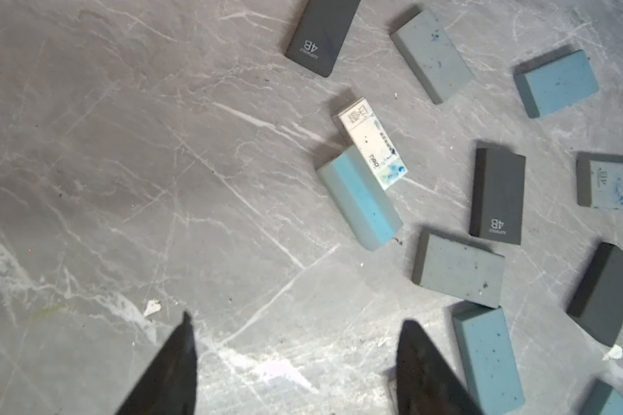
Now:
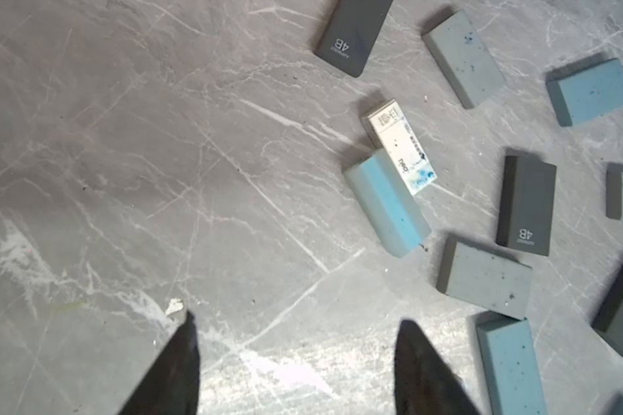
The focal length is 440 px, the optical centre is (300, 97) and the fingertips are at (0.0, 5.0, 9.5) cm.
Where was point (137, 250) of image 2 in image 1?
[114, 254]
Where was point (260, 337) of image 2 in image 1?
[238, 334]
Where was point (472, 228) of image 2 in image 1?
[445, 220]
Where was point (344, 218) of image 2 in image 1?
[318, 215]
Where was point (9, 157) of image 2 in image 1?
out of view
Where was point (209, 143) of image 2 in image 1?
[183, 146]
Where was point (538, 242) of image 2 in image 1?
[510, 232]
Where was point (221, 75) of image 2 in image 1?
[193, 80]
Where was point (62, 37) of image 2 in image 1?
[36, 48]
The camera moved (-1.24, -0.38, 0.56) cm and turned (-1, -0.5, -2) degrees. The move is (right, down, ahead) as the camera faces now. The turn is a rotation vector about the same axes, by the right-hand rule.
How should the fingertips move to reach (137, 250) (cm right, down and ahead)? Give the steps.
Match in image 1: (114, 254)
Lens distortion: small
With the camera's turn undone = (114, 254) rotated by (1, 0.5, 2) degrees = (114, 238)
Parallax in x = 114 − 137 = -23 px
Pixels from centre = 114 − 300 = -186 px
Depth = (focal length × move right − pixels from centre × move ahead) ÷ parallax = (440 × (-1.24) − (-186) × 0.56) ÷ (-23) = (-545.6 − (-104.16)) ÷ (-23) = -441.44 ÷ (-23) = 19.2 cm
Right of the camera ≈ -7.1 cm
Down from the camera ≈ 6.3 cm
From the fingertips = (right, down, depth) − fingertips = (-7.1, 6.3, 19.2) − (0.0, 5.0, 9.5) = (-7.1, 1.3, 9.7) cm
Between the fingers? no
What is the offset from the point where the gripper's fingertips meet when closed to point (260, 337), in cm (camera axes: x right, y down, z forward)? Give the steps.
Match in image 1: (238, 334)
Lens distortion: small
With the camera's turn undone = (238, 334) rotated by (1, 0.5, 2) degrees = (234, 322)
Parallax in x = 234 − 260 = -26 px
Pixels from centre = 234 − 300 = -66 px
Depth = (focal length × move right − pixels from centre × move ahead) ÷ parallax = (440 × (-1.24) − (-66) × 0.56) ÷ (-26) = (-545.6 − (-36.96)) ÷ (-26) = -508.64 ÷ (-26) = 19.6 cm
Right of the camera ≈ -1.8 cm
Down from the camera ≈ 10.0 cm
From the fingertips = (right, down, depth) − fingertips = (-1.8, 10.0, 19.6) − (0.0, 5.0, 9.5) = (-1.8, 5.0, 10.1) cm
Between the fingers? no
